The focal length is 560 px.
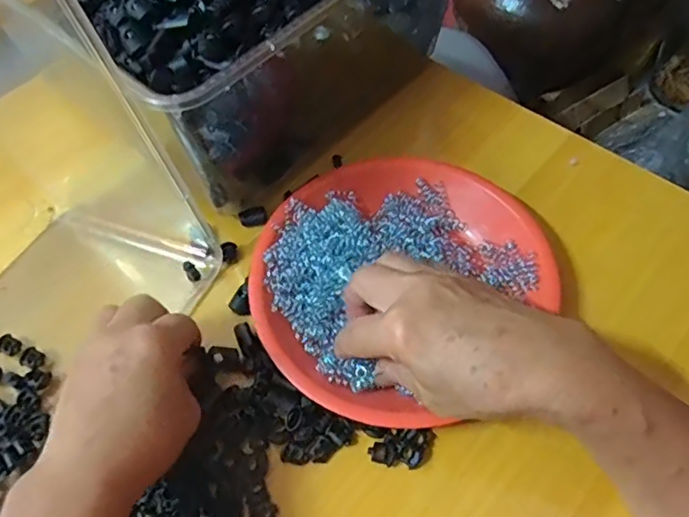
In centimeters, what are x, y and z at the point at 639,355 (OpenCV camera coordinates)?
(18.9, 6.2, 35.6)

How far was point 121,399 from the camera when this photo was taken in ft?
0.853

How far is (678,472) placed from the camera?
25.4 cm

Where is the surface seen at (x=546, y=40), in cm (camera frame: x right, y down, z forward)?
(34.6, -37.2, 95.0)

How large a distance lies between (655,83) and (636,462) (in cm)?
107.4

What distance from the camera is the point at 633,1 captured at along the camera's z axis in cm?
95.0

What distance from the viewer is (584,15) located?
0.920m

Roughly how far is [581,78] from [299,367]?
95.0cm

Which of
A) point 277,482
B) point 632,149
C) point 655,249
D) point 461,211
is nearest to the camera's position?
point 277,482

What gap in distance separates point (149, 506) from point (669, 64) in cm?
116.2

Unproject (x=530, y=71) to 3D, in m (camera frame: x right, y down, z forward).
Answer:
(0.338, -0.340, 1.012)

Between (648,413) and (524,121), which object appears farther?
(524,121)

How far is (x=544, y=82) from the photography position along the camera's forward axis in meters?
1.038

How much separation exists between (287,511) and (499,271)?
20.1cm

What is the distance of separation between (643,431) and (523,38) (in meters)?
0.853

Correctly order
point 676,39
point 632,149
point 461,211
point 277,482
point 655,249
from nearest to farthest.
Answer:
point 277,482 → point 461,211 → point 655,249 → point 632,149 → point 676,39

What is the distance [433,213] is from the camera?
1.331 ft

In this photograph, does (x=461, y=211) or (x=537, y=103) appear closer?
(x=461, y=211)

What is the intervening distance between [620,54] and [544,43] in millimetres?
182

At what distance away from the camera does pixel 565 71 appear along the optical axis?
1.026 m

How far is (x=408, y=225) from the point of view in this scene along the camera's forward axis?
39.6 cm

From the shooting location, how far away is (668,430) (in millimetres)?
256

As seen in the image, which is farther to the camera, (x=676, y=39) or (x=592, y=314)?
(x=676, y=39)
